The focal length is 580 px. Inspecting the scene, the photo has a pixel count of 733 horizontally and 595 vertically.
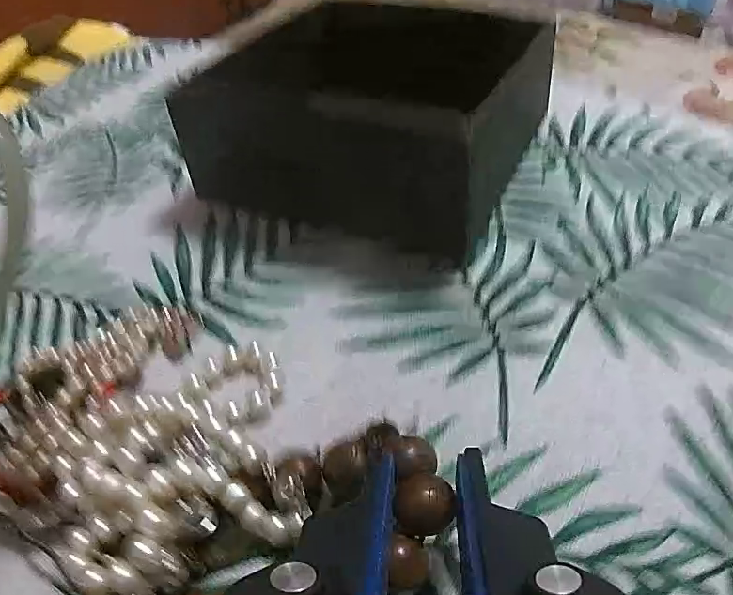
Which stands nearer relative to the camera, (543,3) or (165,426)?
(165,426)

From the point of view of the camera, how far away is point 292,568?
80 millimetres

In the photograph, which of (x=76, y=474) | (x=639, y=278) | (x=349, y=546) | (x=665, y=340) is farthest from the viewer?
(x=639, y=278)

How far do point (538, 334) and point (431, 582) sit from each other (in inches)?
3.47

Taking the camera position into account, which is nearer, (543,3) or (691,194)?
(691,194)

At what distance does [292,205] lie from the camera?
225 mm

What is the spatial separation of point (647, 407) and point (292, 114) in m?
0.150

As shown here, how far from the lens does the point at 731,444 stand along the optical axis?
144 mm

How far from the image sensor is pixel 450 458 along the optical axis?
155 millimetres

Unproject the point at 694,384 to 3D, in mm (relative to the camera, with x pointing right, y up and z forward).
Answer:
(103, -27, 161)

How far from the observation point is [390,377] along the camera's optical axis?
0.581ft

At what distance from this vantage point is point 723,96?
36.33 inches

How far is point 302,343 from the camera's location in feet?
0.625

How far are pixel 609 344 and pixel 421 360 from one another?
6.2cm

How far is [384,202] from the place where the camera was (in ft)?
0.661

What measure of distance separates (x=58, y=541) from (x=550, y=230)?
0.675ft

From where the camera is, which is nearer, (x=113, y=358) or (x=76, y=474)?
(x=76, y=474)

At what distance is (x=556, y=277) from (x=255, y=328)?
10.8 centimetres

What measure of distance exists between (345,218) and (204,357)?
0.073 metres

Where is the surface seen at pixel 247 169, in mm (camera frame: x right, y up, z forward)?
(-48, 51, 223)

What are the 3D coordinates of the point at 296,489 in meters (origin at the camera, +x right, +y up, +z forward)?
(-0.017, -0.046, 0.134)

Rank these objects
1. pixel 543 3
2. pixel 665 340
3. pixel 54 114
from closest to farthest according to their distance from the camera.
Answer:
1. pixel 665 340
2. pixel 54 114
3. pixel 543 3

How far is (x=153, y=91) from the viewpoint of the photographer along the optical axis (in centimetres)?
35.7
